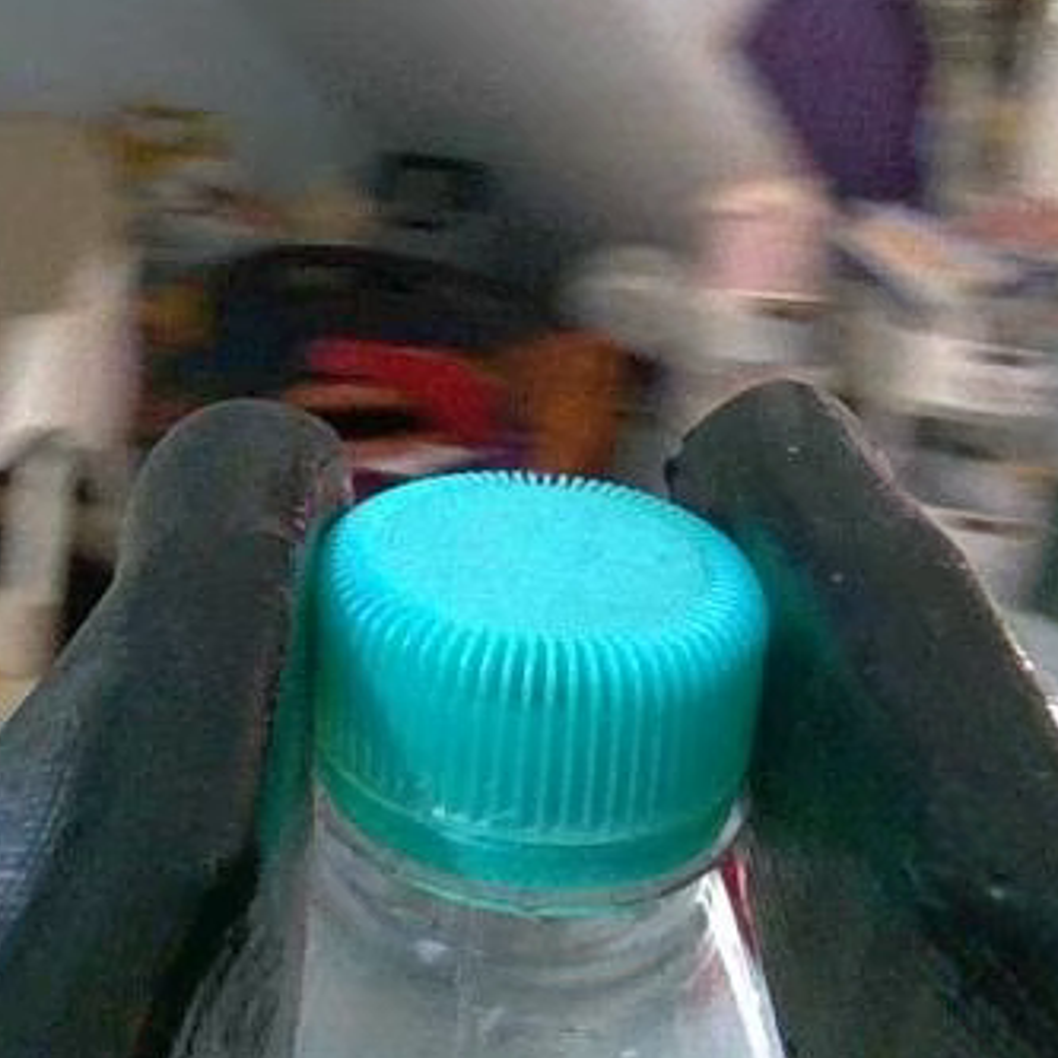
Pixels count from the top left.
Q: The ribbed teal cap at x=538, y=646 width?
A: 2.6 cm
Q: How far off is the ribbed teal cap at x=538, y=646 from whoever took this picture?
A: 7.3 cm
